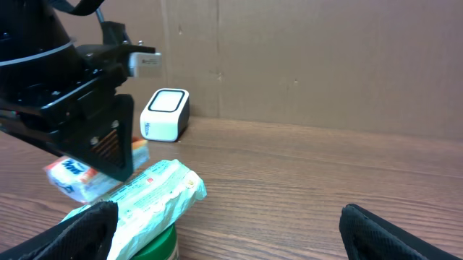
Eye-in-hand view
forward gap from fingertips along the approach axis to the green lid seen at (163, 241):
6.2 cm
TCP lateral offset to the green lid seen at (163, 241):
5.4 cm to the left
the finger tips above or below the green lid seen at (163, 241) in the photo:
above
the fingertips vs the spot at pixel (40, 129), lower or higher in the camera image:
lower
